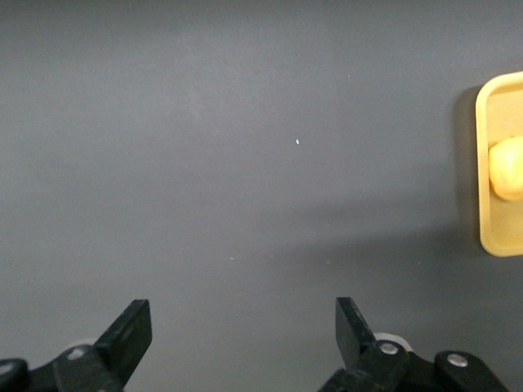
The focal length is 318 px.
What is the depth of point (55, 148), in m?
0.513
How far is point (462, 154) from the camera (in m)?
0.477
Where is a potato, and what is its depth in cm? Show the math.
Pixel: (508, 167)
Edges: (505, 139), (505, 200)
Span in the image = 200 − 139 = 61 px
True span ≈ 8.5 cm
Depth = focal length × true span ÷ span in the image = 318 × 8.5 ÷ 61 = 44.3 cm
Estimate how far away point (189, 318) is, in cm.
56.1
